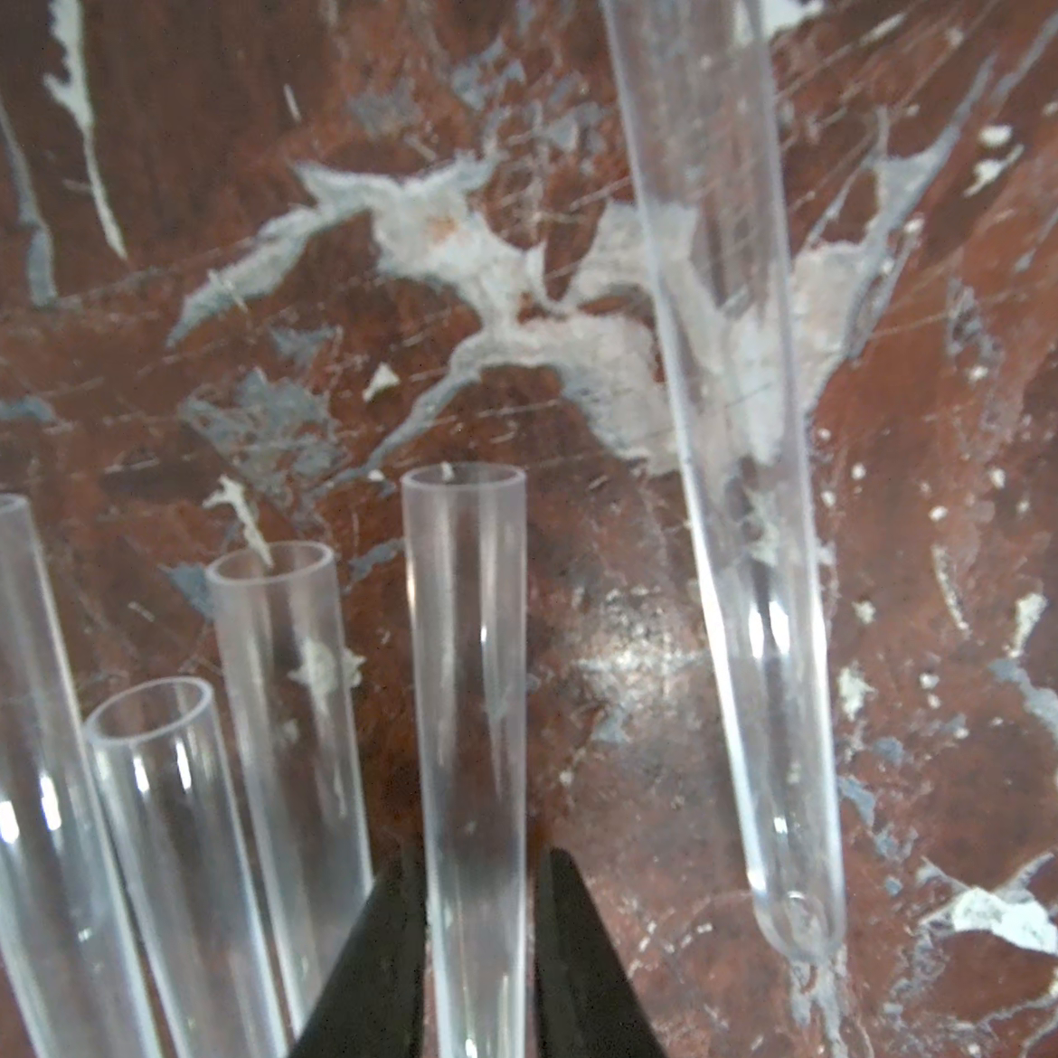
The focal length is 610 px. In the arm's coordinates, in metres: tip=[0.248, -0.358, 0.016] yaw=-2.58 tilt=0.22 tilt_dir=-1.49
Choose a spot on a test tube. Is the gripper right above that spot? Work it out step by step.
Test tube: at (273, 593)
Where the gripper would land: (478, 881)
Offset right in the image ≈ -0.028 m
Offset up in the image ≈ 0.046 m
Image right, in the arm's axes = (cos(yaw), sin(yaw)) = (cos(-2.58), sin(-2.58)) = (-0.846, -0.533)
Image up, in the arm's axes = (-sin(yaw), cos(yaw)) = (0.533, -0.846)
Move = offset right × image right + offset up × image up = -0.028 × (-0.846, -0.533) + 0.046 × (0.533, -0.846) = (0.048, -0.024) m
Goal = tip + move = (0.248, -0.358) + (0.048, -0.024) = (0.296, -0.382) m
Length of the move = √(0.048² + (-0.024)²) = 0.054 m
Lined up (within 0.02 m)? 0.054 ≥ 0.02, so no
